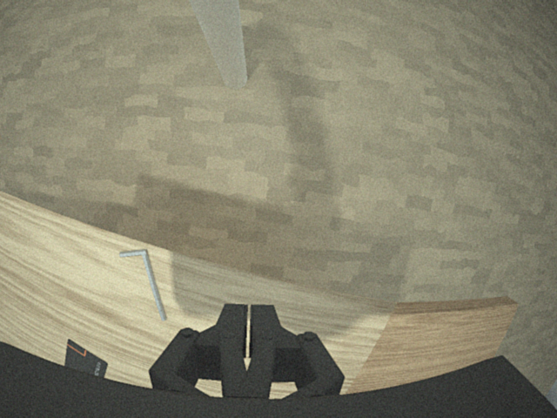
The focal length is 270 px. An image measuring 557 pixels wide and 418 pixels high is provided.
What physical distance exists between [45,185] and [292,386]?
52.96 inches

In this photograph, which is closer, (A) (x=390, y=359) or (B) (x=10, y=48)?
(A) (x=390, y=359)

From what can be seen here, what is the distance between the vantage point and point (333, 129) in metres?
1.020

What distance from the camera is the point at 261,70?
3.133ft

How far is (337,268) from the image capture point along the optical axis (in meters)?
1.127

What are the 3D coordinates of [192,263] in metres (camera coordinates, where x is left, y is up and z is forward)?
(0.067, -0.043, 0.204)

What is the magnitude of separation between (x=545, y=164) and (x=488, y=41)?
2.759 ft

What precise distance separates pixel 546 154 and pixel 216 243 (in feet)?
6.792

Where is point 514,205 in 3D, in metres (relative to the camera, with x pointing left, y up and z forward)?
(-1.377, 0.022, 1.172)

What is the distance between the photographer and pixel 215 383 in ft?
0.752

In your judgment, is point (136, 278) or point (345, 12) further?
point (345, 12)

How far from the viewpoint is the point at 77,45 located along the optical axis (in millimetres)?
842

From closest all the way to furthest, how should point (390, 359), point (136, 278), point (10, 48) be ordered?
point (136, 278) < point (390, 359) < point (10, 48)

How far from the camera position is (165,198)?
101.4cm

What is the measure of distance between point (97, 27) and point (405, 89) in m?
1.385

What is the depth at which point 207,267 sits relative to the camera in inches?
8.09

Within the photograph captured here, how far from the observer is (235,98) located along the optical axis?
96.8 cm

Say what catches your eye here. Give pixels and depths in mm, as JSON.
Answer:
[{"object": "hex key", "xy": [150, 276], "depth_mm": 199}, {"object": "card", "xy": [83, 360], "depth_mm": 215}]
